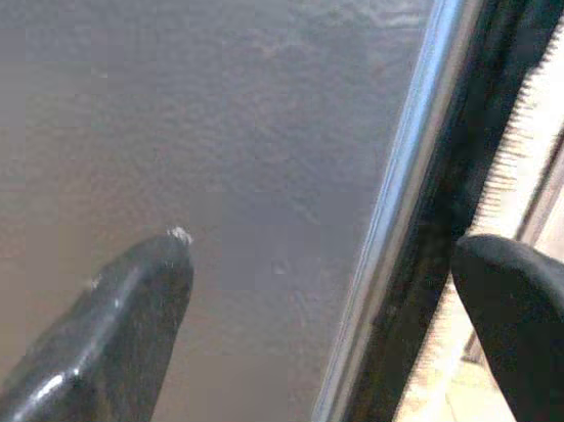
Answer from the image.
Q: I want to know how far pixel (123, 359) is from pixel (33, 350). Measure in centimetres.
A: approx 1.3 cm
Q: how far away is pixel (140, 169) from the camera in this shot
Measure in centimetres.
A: 13.6 cm.
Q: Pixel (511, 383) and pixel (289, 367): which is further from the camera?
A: That would be pixel (289, 367).
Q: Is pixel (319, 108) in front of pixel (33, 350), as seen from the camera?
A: no
